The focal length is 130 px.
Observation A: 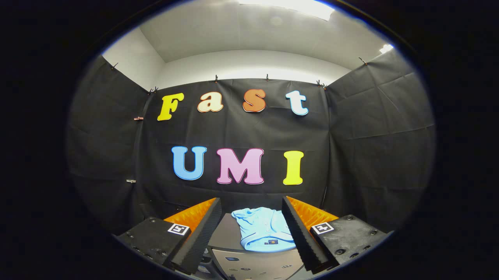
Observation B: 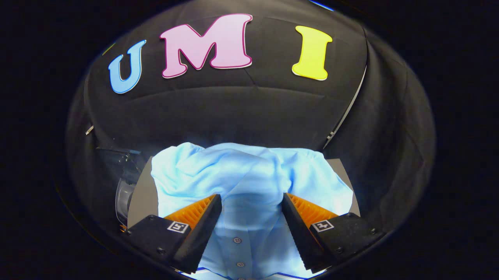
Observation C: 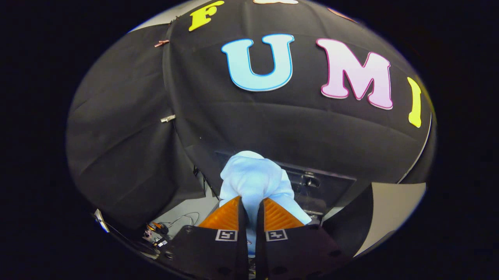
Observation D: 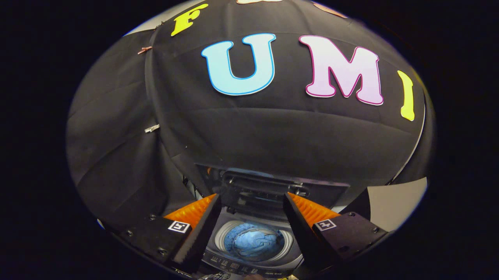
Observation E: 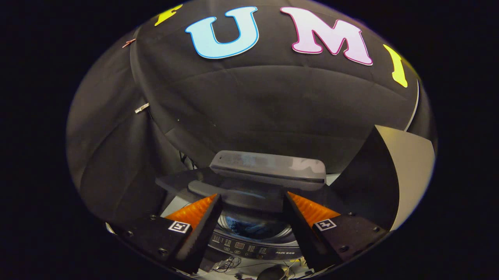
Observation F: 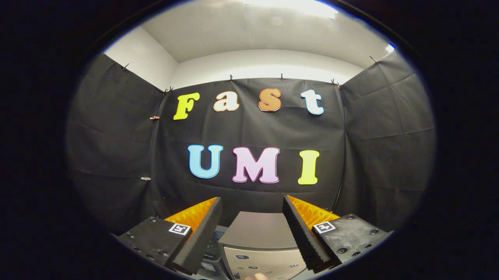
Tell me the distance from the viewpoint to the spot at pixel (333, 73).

1.173 m.

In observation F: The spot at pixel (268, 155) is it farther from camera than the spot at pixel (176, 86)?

no

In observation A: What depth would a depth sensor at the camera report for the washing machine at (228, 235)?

Somewhere near 0.350 m.

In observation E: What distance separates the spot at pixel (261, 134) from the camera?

Somewhere near 0.668 m.

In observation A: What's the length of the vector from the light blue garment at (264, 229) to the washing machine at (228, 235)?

It's about 0.136 m.

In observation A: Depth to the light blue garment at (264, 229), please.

I'd estimate 0.370 m.

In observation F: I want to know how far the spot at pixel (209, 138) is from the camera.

Around 1.027 m.

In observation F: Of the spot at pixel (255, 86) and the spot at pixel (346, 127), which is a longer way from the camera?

The spot at pixel (255, 86) is further.

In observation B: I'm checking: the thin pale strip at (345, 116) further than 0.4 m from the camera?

yes

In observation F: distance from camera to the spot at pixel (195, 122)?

1.077 m, roughly.

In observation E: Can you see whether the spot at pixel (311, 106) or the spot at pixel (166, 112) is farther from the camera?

Looks like the spot at pixel (166, 112).

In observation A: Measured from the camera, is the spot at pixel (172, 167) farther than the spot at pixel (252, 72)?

no

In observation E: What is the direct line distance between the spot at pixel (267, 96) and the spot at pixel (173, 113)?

Approximately 0.589 m.

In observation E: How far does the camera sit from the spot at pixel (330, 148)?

About 0.627 m.

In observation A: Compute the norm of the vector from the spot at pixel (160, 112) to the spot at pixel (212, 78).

I get 0.715 m.

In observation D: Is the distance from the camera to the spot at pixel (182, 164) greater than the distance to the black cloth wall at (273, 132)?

yes

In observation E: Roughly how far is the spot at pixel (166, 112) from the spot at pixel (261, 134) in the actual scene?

Close to 0.634 m.

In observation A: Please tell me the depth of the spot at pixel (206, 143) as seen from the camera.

It's about 0.963 m away.

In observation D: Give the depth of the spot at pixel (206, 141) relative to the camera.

0.694 m, roughly.

